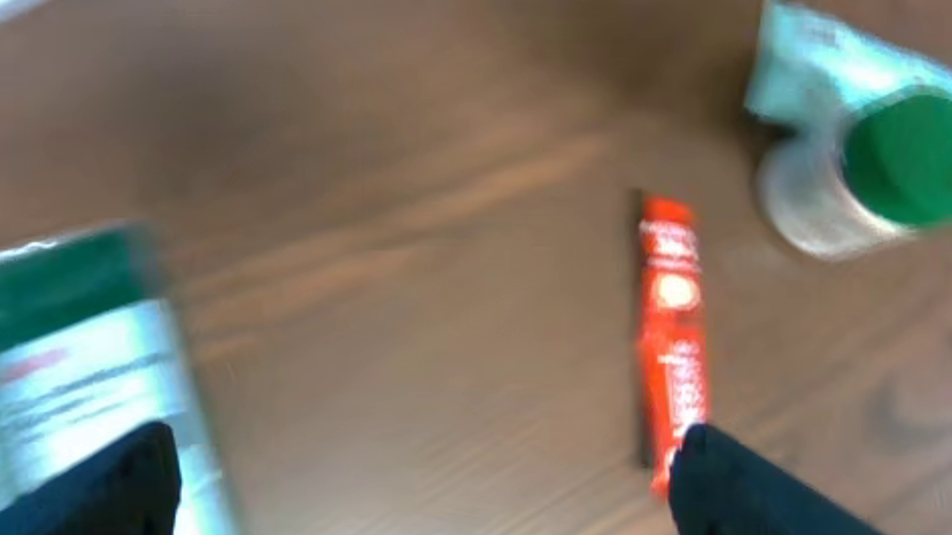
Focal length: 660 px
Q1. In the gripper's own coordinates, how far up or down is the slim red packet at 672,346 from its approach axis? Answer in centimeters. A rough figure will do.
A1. down 13 centimeters

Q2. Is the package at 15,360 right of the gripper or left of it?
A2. left

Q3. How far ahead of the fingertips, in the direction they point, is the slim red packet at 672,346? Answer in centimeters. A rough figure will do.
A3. 21 centimeters

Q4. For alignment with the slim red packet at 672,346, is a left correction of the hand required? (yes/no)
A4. no

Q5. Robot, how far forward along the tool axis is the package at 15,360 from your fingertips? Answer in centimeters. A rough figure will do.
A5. 15 centimeters

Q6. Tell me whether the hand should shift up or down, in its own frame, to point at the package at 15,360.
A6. down

